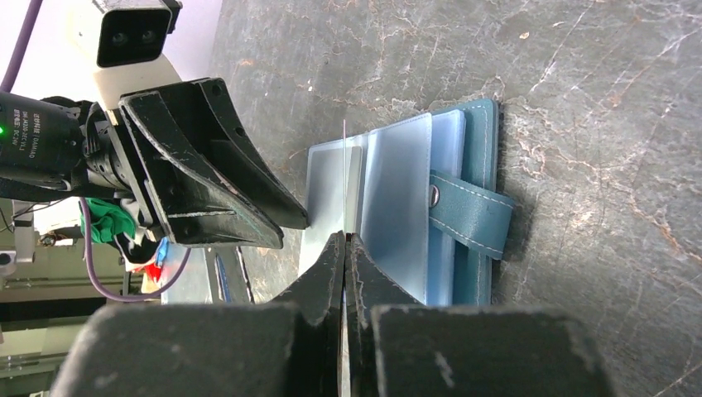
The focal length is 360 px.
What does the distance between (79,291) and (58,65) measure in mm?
6493

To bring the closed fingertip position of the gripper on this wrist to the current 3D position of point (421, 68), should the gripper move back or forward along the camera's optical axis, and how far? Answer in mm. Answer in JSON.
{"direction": "forward", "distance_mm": 32}

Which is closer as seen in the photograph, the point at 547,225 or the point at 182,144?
the point at 547,225

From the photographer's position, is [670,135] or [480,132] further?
[480,132]

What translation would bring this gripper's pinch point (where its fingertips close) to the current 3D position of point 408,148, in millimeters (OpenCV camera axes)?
(29, -40, 15)

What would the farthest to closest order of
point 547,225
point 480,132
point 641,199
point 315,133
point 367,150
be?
point 315,133 > point 367,150 > point 480,132 > point 547,225 > point 641,199

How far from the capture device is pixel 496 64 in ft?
0.475

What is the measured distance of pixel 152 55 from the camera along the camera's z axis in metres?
0.233

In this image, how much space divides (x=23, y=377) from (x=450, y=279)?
7042 mm

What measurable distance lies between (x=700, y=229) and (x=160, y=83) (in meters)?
0.273

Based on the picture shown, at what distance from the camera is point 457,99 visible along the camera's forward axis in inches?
6.32

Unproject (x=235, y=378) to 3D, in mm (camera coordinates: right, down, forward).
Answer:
(-9, 15, 30)

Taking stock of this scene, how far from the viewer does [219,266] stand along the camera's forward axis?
0.466 metres

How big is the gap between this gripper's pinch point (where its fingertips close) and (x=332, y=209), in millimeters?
74

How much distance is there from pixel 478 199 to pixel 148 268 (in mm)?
1071

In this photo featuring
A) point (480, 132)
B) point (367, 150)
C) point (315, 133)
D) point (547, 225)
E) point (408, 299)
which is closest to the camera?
point (408, 299)

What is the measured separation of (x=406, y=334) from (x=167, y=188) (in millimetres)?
234

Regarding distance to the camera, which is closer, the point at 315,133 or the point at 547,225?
the point at 547,225

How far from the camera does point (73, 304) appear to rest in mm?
5544

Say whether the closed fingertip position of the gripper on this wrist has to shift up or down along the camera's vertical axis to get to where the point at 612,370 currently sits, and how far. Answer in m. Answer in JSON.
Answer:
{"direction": "down", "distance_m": 0.033}

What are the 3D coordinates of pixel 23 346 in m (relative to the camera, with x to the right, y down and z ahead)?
(-4.665, 2.099, 5.096)

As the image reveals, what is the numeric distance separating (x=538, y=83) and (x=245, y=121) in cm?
36.8

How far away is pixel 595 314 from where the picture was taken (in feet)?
0.353

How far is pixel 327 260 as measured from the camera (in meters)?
0.107

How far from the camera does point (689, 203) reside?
0.092 m

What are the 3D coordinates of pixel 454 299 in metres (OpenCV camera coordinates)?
(0.042, 0.040, 0.142)

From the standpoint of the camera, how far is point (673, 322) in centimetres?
9.3
